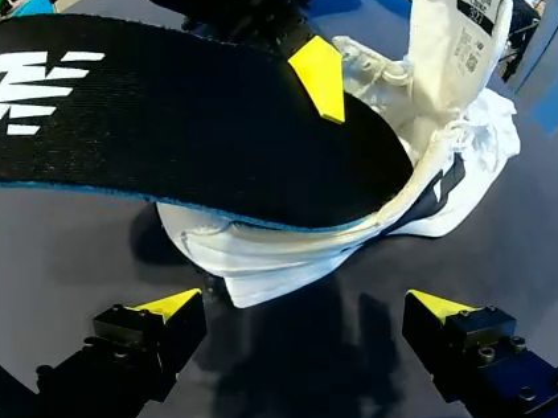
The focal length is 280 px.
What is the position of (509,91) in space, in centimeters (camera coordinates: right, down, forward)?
(30.5, -15.2, 25.3)

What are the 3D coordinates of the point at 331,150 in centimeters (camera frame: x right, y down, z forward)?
(2.1, -2.4, 11.3)

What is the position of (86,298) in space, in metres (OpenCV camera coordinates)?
(-0.165, 0.078, 0.188)

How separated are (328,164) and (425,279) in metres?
0.133

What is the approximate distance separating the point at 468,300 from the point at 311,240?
0.150 m

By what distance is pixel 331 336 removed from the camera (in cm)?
17.2

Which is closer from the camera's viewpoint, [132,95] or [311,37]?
[132,95]

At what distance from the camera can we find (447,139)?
0.108 meters

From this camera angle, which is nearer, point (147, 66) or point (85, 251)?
point (147, 66)

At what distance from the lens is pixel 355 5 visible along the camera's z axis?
333 millimetres

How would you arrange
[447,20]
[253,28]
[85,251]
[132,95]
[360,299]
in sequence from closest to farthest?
[132,95]
[447,20]
[253,28]
[360,299]
[85,251]

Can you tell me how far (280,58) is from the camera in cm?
11.3

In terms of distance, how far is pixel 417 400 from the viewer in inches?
5.74

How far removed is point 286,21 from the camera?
0.404 feet

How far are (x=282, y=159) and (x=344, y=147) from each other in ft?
0.134

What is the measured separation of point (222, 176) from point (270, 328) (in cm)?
13.5

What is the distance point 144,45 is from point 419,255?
0.208m

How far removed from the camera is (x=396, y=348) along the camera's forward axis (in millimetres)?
164

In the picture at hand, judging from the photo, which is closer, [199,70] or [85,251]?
[199,70]

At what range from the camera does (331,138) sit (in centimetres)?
11.6

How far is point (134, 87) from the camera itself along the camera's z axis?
6.3cm

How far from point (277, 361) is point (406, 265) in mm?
114

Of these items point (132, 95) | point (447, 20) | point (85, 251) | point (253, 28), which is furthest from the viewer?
point (85, 251)
